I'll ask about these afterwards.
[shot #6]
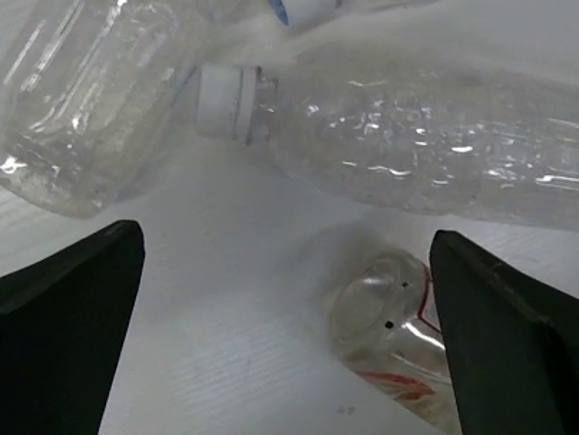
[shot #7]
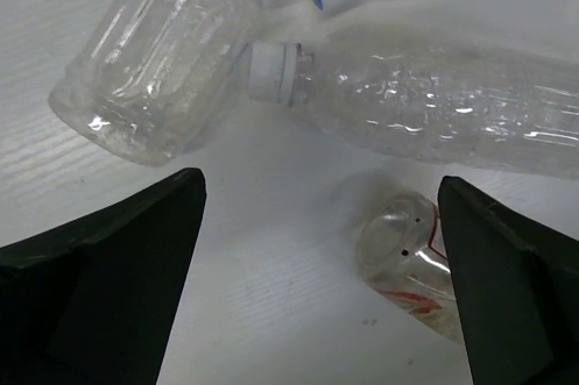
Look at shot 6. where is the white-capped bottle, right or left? right
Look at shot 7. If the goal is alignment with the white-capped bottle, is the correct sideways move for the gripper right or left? right
